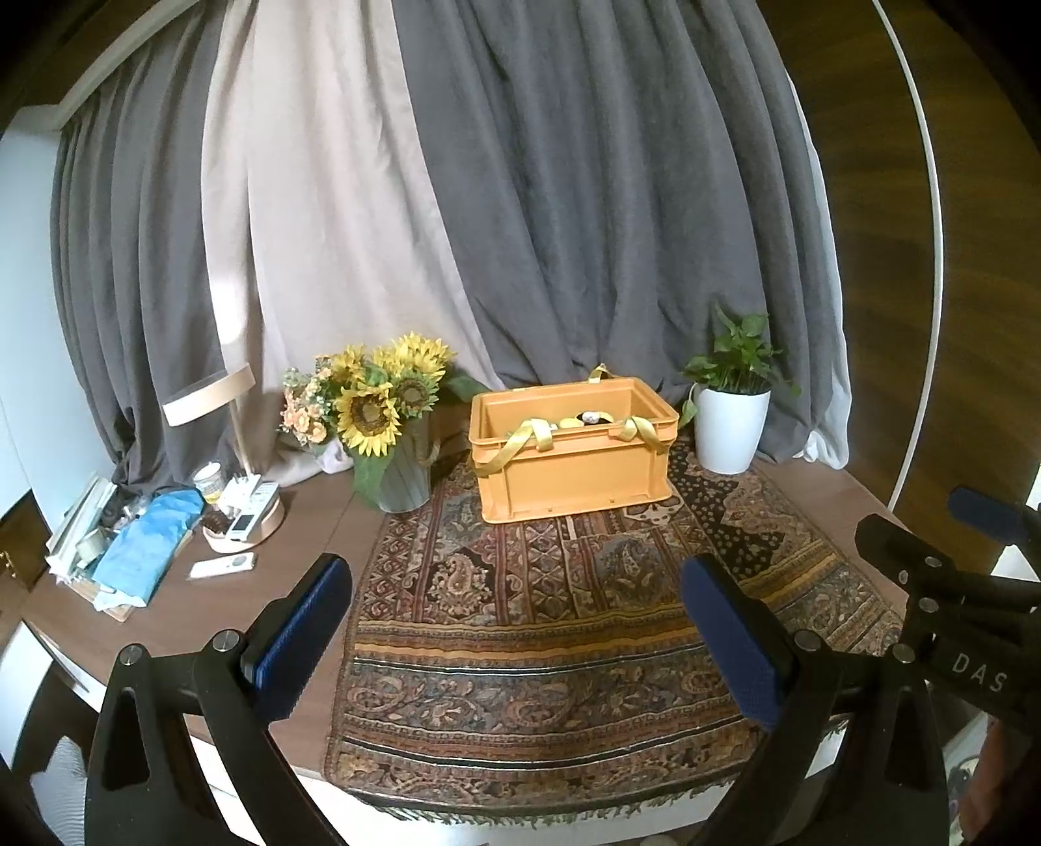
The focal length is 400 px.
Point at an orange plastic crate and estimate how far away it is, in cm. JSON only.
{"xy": [572, 464], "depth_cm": 55.7}
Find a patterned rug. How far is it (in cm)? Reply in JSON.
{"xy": [559, 625], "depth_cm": 41.8}
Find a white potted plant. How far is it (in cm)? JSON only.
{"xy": [732, 416], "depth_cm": 57.7}
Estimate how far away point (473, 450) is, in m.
0.535
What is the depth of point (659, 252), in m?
0.651
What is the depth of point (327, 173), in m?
0.512
